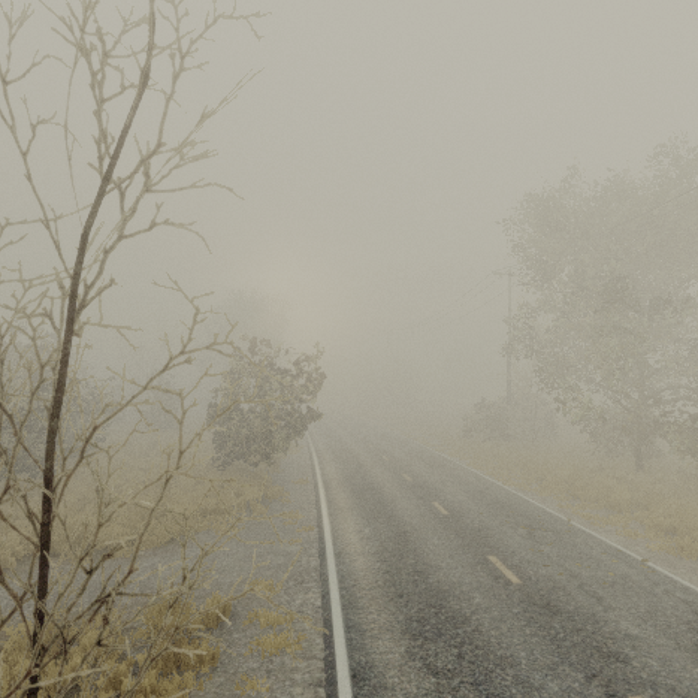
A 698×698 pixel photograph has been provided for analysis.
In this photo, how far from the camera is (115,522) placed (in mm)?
14652

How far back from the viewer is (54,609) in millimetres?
4096

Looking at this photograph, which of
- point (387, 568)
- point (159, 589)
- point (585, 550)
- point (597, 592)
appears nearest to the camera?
point (159, 589)

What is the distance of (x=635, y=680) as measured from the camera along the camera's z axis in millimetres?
6798

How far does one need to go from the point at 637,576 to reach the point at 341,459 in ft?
53.2

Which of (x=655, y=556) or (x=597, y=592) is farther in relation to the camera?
(x=655, y=556)

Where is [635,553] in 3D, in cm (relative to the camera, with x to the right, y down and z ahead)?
(713, 505, 1236)

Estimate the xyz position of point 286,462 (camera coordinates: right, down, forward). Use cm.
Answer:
(-329, 589, 2575)

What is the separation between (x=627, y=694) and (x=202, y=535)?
10.6 m

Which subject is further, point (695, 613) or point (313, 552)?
point (313, 552)

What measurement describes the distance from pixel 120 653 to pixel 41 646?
439 centimetres

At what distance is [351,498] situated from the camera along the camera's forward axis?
17079mm

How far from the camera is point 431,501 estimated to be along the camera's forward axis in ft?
54.0

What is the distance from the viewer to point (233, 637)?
27.6ft

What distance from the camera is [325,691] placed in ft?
22.8

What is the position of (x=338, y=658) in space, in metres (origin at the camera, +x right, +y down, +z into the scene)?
(-0.15, 4.55, 7.53)

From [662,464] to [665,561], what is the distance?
45.2 ft

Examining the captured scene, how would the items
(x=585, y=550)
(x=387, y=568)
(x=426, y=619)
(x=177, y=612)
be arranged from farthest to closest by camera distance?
(x=585, y=550)
(x=387, y=568)
(x=426, y=619)
(x=177, y=612)

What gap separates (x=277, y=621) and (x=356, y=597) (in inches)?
60.9

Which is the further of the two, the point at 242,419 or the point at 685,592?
the point at 242,419

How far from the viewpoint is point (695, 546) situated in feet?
40.5
